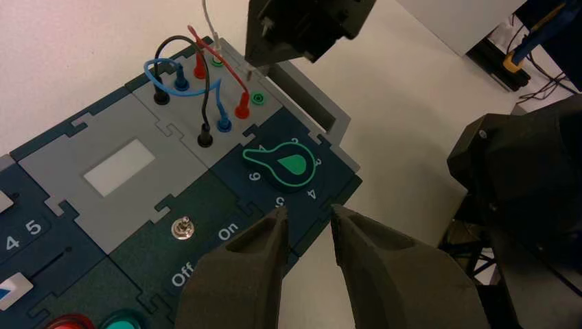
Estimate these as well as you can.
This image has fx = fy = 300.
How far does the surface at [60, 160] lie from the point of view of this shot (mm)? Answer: roughly 233 mm
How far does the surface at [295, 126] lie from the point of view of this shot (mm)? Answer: roughly 299 mm
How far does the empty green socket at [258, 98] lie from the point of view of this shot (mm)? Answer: roughly 299 mm
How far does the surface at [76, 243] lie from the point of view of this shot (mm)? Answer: roughly 216 mm
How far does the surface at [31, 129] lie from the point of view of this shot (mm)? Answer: roughly 313 mm
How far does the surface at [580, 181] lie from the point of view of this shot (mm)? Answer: roughly 244 mm
